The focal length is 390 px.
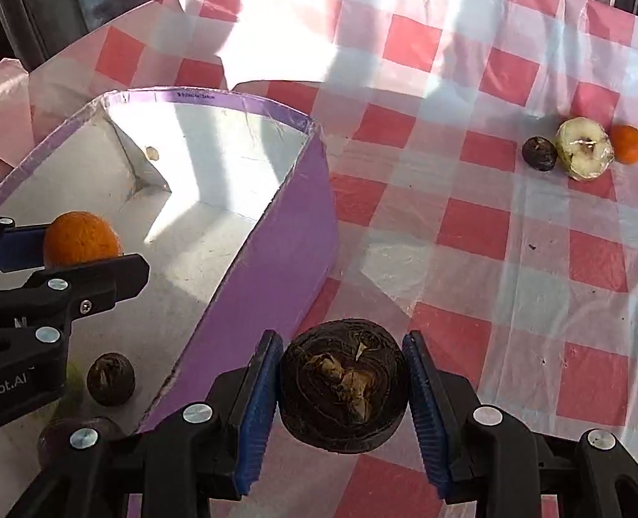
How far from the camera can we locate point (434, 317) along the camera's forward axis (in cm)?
26.0

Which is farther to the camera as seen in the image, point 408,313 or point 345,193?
point 345,193

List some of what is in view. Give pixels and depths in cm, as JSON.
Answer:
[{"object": "dark brown fruit", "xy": [344, 385], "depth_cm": 9.8}, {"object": "pale wrapped fruit", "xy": [583, 148], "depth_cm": 30.2}, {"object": "red-and-white checked tablecloth", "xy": [590, 302], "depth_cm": 24.4}, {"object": "box wall", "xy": [271, 270], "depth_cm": 19.0}, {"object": "small dark fruit", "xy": [109, 378], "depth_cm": 23.8}]

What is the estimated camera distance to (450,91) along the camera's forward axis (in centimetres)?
38.5

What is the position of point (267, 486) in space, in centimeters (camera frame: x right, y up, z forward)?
(-3.3, -13.8, 20.6)

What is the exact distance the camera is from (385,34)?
1.189ft

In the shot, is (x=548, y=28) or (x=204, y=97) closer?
(x=204, y=97)

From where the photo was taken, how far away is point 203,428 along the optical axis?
0.240ft

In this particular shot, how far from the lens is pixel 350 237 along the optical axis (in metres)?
0.314

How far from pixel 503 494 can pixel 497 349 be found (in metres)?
0.207

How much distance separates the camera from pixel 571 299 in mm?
249

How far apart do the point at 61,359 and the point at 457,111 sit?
42.7 cm

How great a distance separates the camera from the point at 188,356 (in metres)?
0.138

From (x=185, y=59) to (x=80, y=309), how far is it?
15.56 inches

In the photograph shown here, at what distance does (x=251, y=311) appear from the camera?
18.2cm

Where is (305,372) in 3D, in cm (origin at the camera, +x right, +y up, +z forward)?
(-0.4, -3.1, 10.4)

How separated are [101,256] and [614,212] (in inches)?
15.85

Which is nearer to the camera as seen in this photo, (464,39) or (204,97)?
(204,97)
